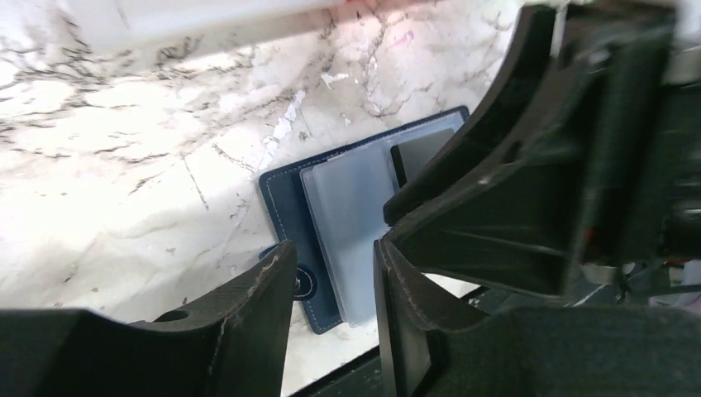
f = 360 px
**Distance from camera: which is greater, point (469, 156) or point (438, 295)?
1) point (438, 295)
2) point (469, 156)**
2

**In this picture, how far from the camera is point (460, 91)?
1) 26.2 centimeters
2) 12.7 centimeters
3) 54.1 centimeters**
1

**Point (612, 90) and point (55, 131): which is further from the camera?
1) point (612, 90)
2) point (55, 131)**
2

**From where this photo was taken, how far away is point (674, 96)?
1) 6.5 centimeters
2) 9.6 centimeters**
2

